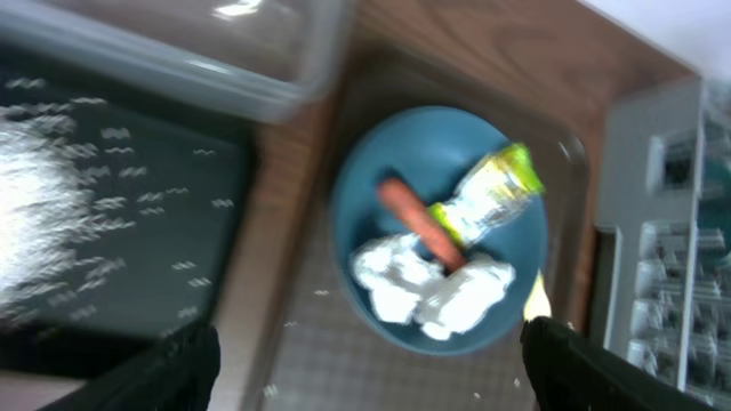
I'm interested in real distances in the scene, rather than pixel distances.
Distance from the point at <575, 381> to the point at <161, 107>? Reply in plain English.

About 0.302 m apart.

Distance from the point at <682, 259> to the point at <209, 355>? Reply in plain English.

About 0.418 m apart.

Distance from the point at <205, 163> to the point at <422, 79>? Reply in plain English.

About 0.217 m apart.

